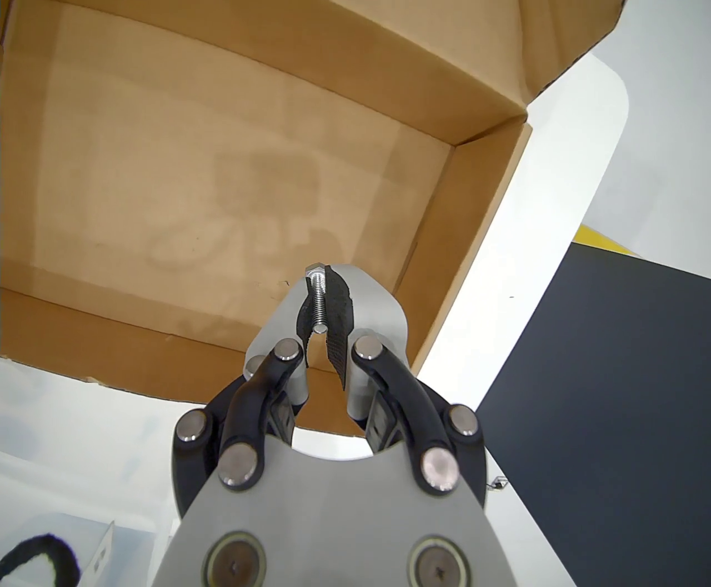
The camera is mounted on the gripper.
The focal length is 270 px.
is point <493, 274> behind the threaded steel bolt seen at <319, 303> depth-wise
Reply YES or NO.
YES
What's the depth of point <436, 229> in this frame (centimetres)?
17.8 cm
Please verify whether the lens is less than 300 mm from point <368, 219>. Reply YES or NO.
YES
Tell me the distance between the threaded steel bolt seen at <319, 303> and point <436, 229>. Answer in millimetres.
104 mm
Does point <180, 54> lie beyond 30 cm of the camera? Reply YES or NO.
NO
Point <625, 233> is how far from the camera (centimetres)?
100.9 cm
